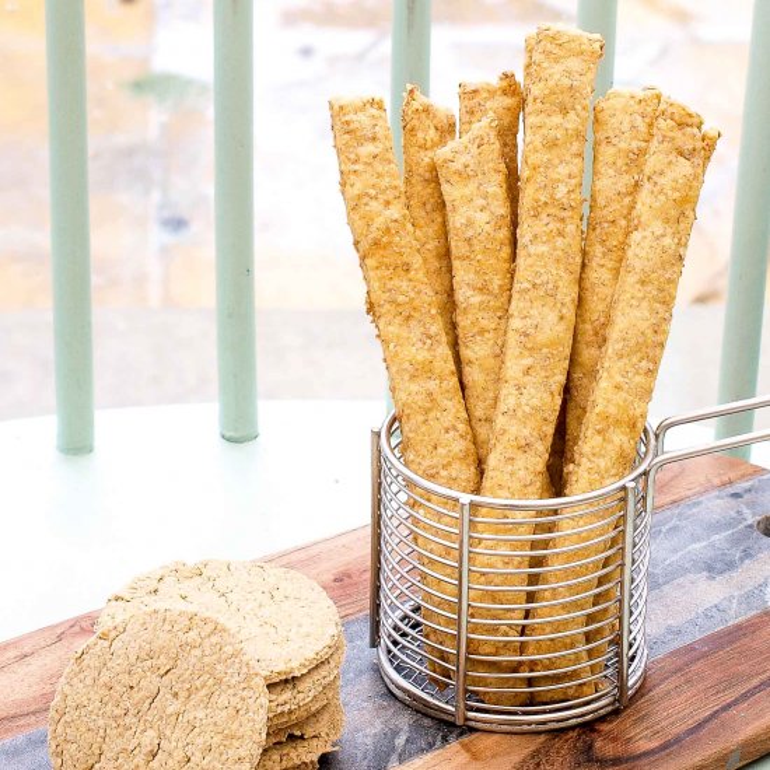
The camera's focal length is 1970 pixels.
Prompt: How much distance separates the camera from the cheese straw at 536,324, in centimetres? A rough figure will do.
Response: 59 cm

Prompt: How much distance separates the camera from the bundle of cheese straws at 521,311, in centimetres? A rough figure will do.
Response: 59 cm

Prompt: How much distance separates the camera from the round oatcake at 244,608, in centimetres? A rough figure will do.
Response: 60 cm

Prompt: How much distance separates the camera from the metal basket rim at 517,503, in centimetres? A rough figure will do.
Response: 58 cm

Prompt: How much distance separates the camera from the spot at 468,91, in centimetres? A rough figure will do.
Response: 62 cm

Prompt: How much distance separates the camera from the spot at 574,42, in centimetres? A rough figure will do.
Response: 60 cm

